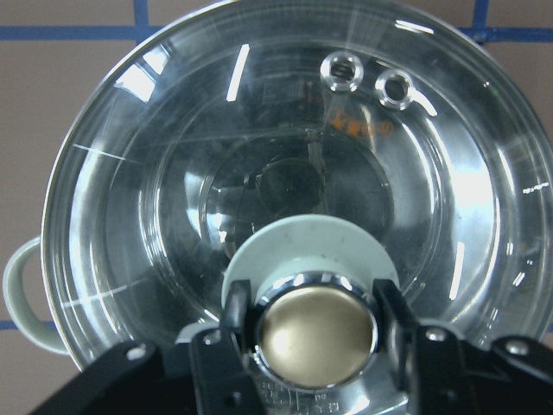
The knob at (317, 333) has a width of 3.6 centimetres.
The knob at (317, 333) appears at a camera distance of 13.4 centimetres.
